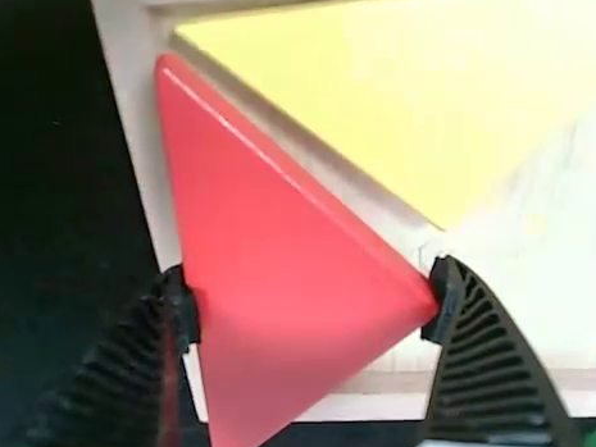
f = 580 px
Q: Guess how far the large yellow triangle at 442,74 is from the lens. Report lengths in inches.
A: 4.5 inches from the camera.
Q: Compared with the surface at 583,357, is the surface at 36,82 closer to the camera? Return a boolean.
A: True
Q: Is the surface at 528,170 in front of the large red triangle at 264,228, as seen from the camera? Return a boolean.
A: False
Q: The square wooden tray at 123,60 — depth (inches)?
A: Depth: 4.6 inches.
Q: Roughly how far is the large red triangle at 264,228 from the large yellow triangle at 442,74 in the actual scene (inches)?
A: My estimate is 1.8 inches.
